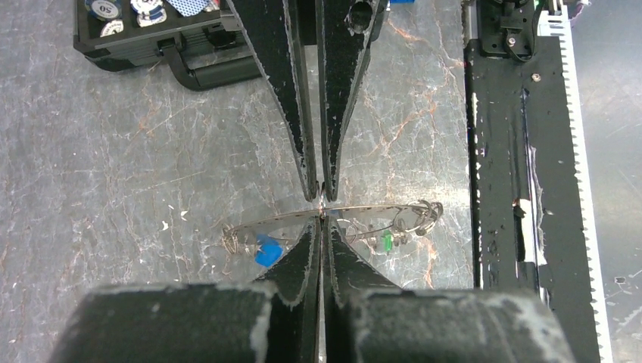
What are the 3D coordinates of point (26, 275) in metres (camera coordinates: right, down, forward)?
(-0.341, 0.106, 0.369)

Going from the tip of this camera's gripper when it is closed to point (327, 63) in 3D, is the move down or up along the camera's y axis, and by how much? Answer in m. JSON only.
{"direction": "up", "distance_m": 0.059}

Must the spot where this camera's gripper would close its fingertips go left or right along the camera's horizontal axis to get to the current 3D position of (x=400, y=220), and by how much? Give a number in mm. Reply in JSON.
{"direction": "right", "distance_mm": 85}

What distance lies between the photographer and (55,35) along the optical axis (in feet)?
1.466

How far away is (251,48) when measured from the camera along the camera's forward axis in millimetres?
109

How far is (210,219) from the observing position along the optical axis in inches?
14.86

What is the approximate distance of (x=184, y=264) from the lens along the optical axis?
14.43 inches

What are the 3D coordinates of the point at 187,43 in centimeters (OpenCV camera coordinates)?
(-16.7, -16.7, 39.1)

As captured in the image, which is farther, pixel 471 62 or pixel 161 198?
pixel 471 62

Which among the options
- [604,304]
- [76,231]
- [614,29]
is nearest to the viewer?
[604,304]

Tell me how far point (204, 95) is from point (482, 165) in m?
0.352

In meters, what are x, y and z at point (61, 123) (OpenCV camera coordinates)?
(-0.338, -0.075, 0.414)

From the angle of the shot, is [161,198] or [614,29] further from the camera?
[614,29]

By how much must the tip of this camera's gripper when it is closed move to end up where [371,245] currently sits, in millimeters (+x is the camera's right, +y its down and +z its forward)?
(52, 51, 215)

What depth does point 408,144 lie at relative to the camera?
39.1cm

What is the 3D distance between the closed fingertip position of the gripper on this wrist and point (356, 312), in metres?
0.114

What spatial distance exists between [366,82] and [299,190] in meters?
0.163

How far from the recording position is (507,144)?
0.386 m

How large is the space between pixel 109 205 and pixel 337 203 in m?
0.270

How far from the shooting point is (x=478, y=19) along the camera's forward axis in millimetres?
426

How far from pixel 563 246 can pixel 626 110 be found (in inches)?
7.50

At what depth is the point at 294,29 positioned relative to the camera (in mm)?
105

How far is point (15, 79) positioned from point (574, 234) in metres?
0.717

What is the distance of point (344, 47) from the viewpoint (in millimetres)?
107

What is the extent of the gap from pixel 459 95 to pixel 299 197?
0.234 meters

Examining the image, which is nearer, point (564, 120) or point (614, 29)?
point (564, 120)

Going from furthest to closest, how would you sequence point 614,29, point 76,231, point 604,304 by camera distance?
1. point 614,29
2. point 76,231
3. point 604,304
